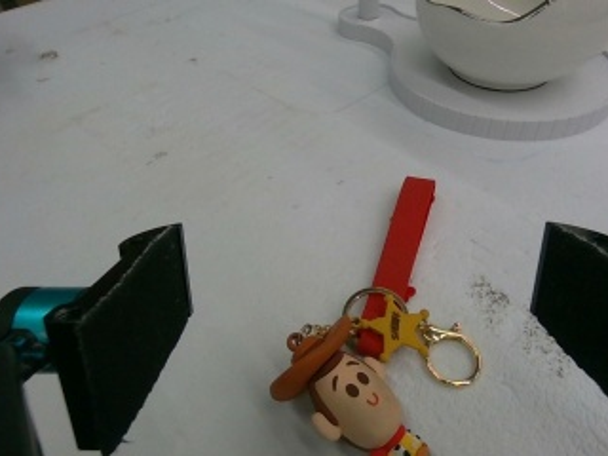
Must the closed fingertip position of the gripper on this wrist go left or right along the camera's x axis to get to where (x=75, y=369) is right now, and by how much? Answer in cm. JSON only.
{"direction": "left", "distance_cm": 4.6}

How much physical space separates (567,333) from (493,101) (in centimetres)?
23.2

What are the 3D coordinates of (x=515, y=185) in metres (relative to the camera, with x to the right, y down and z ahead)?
(0.125, -0.025, 0.239)

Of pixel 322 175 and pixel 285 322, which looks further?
pixel 322 175

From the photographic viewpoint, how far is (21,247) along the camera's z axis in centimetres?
23.3

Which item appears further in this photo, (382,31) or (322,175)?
(382,31)

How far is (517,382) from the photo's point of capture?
0.161 metres

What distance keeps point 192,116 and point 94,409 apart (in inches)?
10.99

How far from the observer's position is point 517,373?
16.4cm

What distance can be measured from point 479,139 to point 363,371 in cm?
18.9

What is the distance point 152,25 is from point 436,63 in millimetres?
313

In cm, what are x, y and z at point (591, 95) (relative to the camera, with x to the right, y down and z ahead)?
(19.6, -9.0, 27.3)

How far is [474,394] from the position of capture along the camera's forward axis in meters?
0.160

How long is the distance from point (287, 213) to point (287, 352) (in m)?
0.084

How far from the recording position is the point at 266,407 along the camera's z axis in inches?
6.41

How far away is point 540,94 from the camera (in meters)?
0.278

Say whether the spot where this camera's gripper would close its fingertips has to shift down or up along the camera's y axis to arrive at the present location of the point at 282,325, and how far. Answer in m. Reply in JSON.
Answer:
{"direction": "down", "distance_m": 0.038}

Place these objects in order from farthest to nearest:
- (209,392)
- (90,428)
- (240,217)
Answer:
(240,217) → (209,392) → (90,428)

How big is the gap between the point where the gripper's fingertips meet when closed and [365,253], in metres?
0.101

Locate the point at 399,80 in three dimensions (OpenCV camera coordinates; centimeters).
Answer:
(7.2, -11.0, 30.5)

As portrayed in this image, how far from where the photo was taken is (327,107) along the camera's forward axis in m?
0.309

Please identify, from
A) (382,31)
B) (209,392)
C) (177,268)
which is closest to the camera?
(177,268)

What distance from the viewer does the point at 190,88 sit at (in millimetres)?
345

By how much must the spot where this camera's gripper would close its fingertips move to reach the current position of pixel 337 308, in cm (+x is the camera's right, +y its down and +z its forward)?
(0.3, 3.1, 7.8)

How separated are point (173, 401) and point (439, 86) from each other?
0.261m

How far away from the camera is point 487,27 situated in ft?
0.775

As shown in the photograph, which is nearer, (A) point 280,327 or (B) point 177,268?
(B) point 177,268
